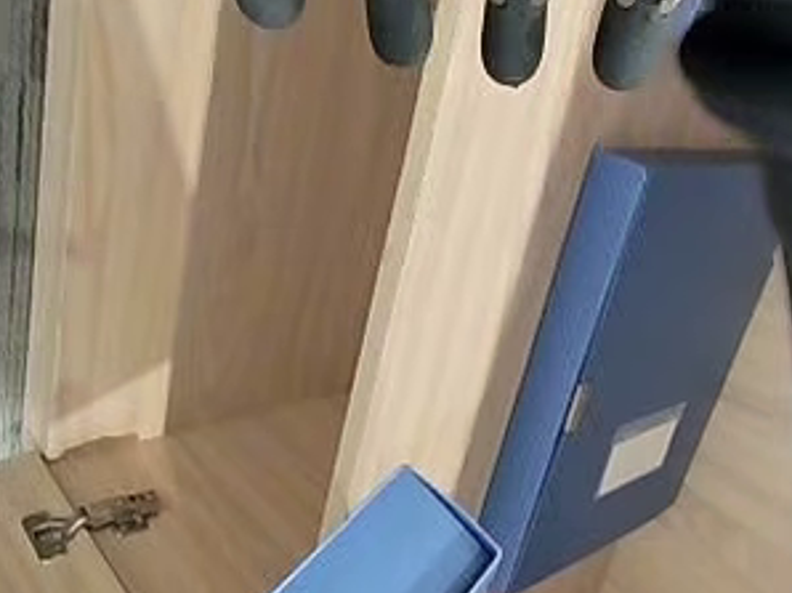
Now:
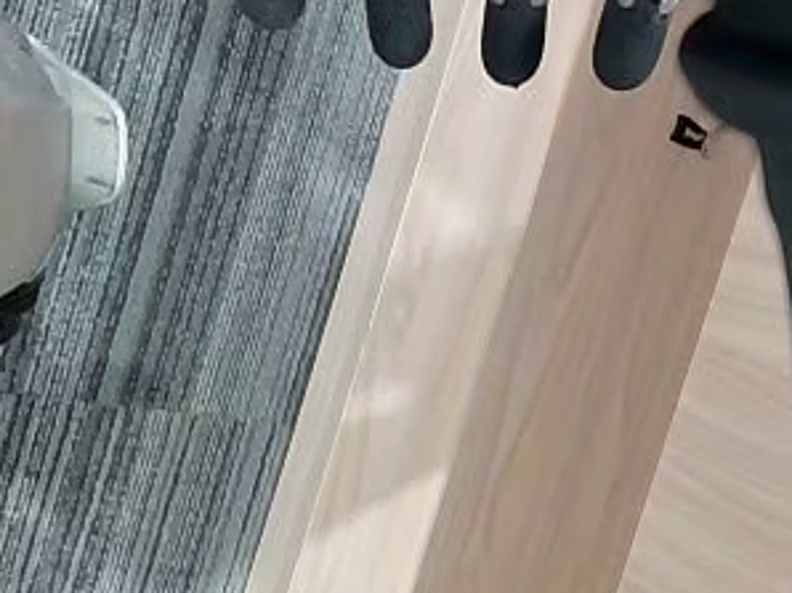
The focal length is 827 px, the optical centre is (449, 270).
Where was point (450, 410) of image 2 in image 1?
[193, 49]
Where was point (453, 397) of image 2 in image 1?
[192, 36]
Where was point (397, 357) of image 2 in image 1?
out of view
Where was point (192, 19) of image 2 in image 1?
out of view
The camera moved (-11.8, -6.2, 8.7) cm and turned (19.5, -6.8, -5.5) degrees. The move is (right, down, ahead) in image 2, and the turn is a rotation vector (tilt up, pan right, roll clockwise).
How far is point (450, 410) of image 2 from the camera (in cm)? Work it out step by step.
Same point in image 1: (193, 49)
Lens distortion: small
Corrected for the turn = (193, 49) rotated by (-19.5, 6.8, 5.5) degrees = (312, 320)
Parallax in x = 312 - 450 = -138 px
Pixels from centre = 312 - 449 = -137 px
Depth = (focal length * move right - pixels from centre * move ahead) / parallax = (827 * (-11.8) - (-137) * 8.7) / (-138) = (-9758.6 - (-1191.9)) / (-138) = -8566.7 / (-138) = 62.1 cm
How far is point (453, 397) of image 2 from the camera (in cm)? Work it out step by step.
Same point in image 1: (192, 36)
Lens distortion: small
Corrected for the turn = (192, 36) rotated by (-19.5, 6.8, 5.5) degrees = (314, 308)
Parallax in x = 314 - 453 = -139 px
Pixels from centre = 314 - 449 = -135 px
Depth = (focal length * move right - pixels from centre * move ahead) / parallax = (827 * (-11.8) - (-135) * 8.7) / (-139) = (-9758.6 - (-1174.5)) / (-139) = -8584.1 / (-139) = 61.8 cm
